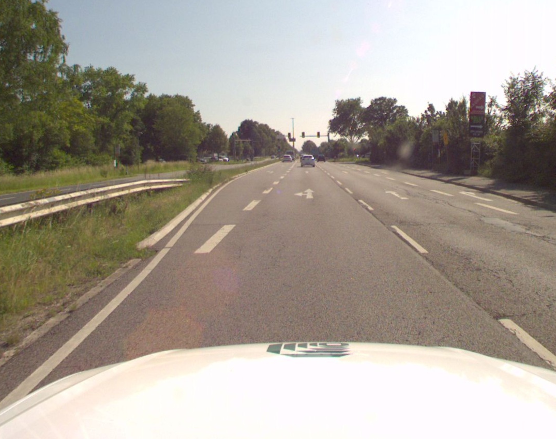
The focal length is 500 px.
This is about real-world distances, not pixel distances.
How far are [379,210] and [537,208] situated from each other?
15.6 ft

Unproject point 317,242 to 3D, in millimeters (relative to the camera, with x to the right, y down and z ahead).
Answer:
(744, 378, 9180)

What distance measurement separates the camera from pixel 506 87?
2461cm

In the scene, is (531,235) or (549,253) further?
(531,235)

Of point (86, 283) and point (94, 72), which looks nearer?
point (86, 283)

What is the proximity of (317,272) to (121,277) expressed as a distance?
2.75 metres

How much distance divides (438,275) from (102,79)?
258 ft

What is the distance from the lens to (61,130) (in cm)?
5536

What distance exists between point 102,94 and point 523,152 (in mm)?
64531

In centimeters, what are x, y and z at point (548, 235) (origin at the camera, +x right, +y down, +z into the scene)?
(529, 29, 965)

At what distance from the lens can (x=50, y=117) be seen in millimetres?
54785

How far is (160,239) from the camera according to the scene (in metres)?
9.70

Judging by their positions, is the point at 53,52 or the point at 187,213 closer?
the point at 187,213

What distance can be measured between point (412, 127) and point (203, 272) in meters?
52.7

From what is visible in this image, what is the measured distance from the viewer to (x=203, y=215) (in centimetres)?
1360

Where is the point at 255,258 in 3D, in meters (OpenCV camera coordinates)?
(-0.33, 0.57, 8.03)

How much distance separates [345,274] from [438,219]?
587cm

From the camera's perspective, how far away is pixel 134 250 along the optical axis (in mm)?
8466

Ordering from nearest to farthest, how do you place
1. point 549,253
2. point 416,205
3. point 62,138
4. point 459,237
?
point 549,253 → point 459,237 → point 416,205 → point 62,138

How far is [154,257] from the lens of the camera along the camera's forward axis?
850 centimetres

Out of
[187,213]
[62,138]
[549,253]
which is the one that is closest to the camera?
[549,253]

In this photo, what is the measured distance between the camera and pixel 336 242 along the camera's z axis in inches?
356

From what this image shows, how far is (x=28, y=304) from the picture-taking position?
20.2 feet
